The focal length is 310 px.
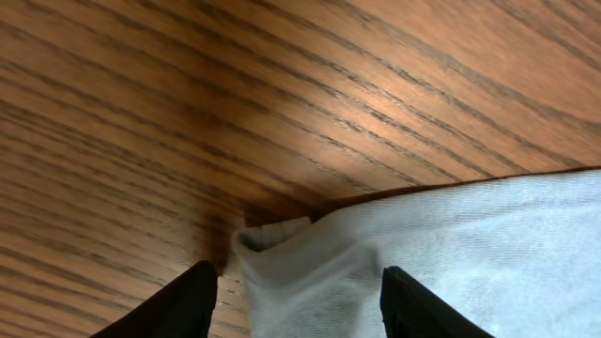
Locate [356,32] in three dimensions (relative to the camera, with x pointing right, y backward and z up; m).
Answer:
(0.015, -0.085, 0.038)

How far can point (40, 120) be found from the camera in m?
0.085

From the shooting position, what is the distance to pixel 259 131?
9.0cm

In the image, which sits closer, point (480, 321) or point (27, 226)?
point (27, 226)

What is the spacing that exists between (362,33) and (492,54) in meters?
0.040

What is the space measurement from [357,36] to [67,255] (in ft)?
0.368

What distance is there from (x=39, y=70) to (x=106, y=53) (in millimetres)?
19

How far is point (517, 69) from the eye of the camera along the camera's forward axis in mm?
90

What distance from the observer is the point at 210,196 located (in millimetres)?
95

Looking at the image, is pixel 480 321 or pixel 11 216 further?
pixel 480 321

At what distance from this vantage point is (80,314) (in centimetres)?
10.3

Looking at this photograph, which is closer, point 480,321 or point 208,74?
point 208,74

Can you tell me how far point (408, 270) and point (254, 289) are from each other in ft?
0.178

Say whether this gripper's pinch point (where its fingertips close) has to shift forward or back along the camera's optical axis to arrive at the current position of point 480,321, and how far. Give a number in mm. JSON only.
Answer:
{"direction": "forward", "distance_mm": 20}

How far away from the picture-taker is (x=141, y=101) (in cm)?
8.5

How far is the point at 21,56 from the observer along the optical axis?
0.080m

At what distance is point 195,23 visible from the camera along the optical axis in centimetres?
8.1

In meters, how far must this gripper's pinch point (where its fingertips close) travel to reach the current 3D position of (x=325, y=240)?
0.015

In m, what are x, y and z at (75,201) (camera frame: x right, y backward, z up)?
(-0.069, -0.092, -0.010)

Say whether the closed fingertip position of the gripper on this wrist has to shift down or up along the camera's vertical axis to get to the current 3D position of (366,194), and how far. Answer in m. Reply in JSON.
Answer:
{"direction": "up", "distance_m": 0.026}

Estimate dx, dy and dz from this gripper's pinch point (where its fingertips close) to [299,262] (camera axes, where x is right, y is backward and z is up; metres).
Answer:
(0.000, -0.008, 0.002)

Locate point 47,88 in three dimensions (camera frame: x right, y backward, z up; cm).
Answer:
(-7.0, -8.3, 2.2)

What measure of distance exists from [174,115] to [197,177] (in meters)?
0.019

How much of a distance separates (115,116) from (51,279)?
0.197ft

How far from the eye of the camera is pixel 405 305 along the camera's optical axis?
0.076 metres
